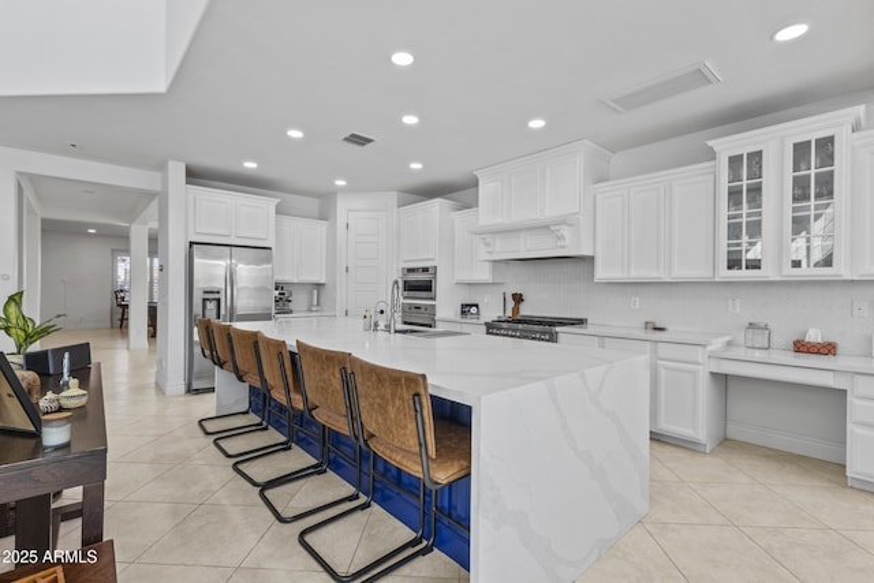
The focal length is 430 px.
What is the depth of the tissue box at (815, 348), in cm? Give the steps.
Edge pixels: (792, 346), (837, 349)
True span ≈ 31.3 cm
Apparent span = √((837 − 792)² + (349 − 346)²) = 45 px
Depth = focal length × true span ÷ apparent span = 430 × 31.3 ÷ 45 = 299.1 cm
